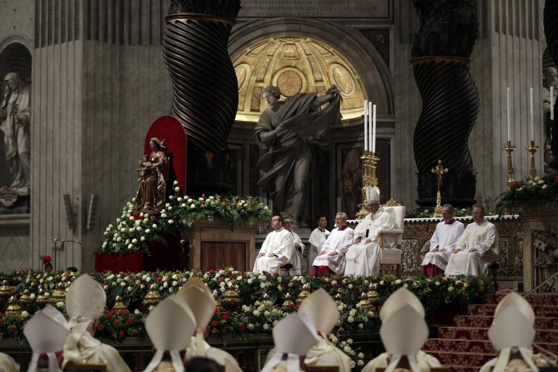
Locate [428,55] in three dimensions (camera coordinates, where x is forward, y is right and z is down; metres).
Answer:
(15.72, 2.18, -1.91)

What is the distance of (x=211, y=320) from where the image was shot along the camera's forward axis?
10359 millimetres

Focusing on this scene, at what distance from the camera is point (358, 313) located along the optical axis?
11.0 meters

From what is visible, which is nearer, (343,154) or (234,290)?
(234,290)

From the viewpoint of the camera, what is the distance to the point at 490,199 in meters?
19.7

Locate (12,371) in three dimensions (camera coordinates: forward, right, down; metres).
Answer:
(7.37, -1.83, 1.27)

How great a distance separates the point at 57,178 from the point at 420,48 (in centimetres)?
794

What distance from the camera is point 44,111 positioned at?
2062 cm

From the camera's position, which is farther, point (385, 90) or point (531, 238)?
point (385, 90)

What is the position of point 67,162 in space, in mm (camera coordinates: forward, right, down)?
(20166, -3970, -448)

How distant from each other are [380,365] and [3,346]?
471 centimetres

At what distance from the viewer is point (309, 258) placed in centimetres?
1961

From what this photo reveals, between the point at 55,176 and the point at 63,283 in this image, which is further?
the point at 55,176

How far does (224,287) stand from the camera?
431 inches

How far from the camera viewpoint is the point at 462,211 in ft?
48.3

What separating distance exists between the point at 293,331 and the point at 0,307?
6.95 meters

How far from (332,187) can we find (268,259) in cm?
747

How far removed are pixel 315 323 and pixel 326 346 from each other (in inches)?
6.6

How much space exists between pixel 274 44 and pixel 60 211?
5.36 meters

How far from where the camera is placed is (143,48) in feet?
66.6

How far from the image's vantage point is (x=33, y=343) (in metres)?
6.24
